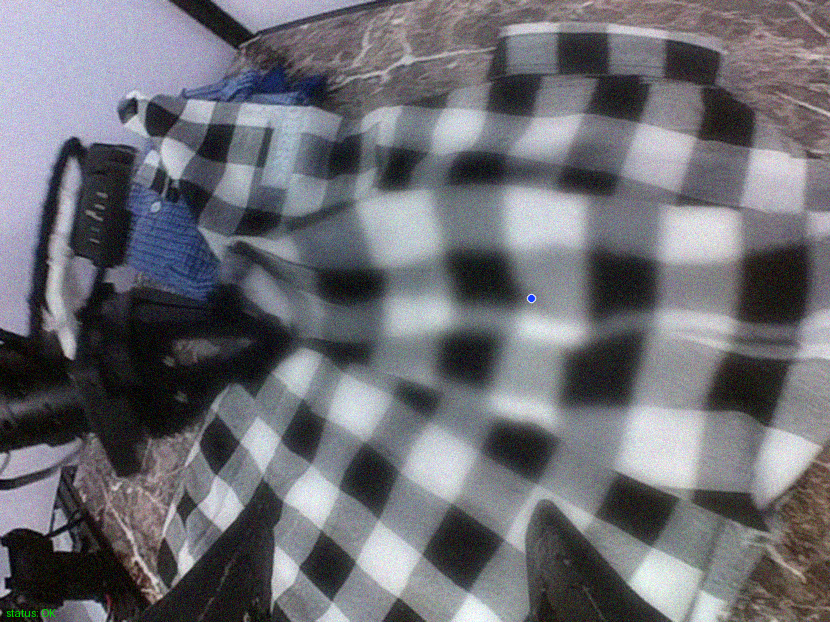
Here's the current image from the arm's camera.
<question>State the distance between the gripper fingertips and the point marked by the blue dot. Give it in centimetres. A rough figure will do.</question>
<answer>around 19 cm</answer>
